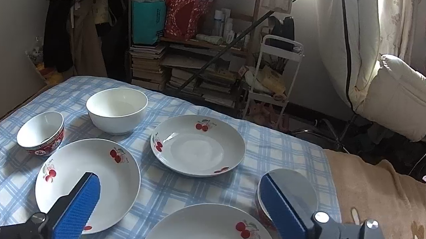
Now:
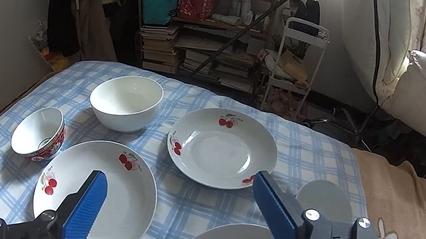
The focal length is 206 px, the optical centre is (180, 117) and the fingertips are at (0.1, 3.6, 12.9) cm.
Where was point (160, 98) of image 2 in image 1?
[145, 105]
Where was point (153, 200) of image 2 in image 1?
[137, 184]
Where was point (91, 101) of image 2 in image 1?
[87, 107]
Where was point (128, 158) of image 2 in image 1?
[118, 153]
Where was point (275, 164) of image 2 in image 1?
[244, 159]
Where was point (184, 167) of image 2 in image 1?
[164, 160]
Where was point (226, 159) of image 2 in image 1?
[201, 154]
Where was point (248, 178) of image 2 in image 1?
[219, 170]
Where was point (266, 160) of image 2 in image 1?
[236, 156]
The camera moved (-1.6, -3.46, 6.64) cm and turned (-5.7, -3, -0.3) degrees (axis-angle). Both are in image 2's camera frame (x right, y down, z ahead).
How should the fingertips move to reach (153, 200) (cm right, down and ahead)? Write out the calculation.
In image 1: (137, 184)
Lens distortion: small
Without the rotation = (137, 184) rotated by (5.7, 3, 0.3) degrees = (149, 161)
Disparity in y = 161 - 200 = -39 px
Pixels from centre = 161 - 117 = 44 px
Depth = (focal length · move down - pixels from centre · move ahead) / disparity = (206 · (-3.46) - 44 · 6.64) / (-39) = (-712.76 - 292.16) / (-39) = -1004.92 / (-39) = 25.8 cm
Right of the camera ≈ -3.5 cm
Down from the camera ≈ 11.1 cm
Offset = (right, down, depth) - fingertips = (-3.5, 11.1, 25.8) - (0.1, 3.6, 12.9) = (-3.6, 7.5, 12.9) cm
Is that point where the fingertips would close? no
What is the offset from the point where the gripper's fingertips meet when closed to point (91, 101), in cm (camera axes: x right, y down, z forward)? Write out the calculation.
In image 1: (87, 107)
Lens distortion: small
Without the rotation = (87, 107) rotated by (5.7, 3, 0.3) degrees = (99, 86)
Disparity in y = 86 - 101 = -15 px
Pixels from centre = 86 - 117 = -31 px
Depth = (focal length · move down - pixels from centre · move ahead) / disparity = (206 · (-3.46) - (-31) · 6.64) / (-15) = (-712.76 - (-205.84)) / (-15) = -506.92 / (-15) = 33.8 cm
Right of the camera ≈ -15.6 cm
Down from the camera ≈ -2.9 cm
Offset = (right, down, depth) - fingertips = (-15.6, -2.9, 33.8) - (0.1, 3.6, 12.9) = (-15.7, -6.5, 20.9) cm
Is that point where the fingertips would close? no
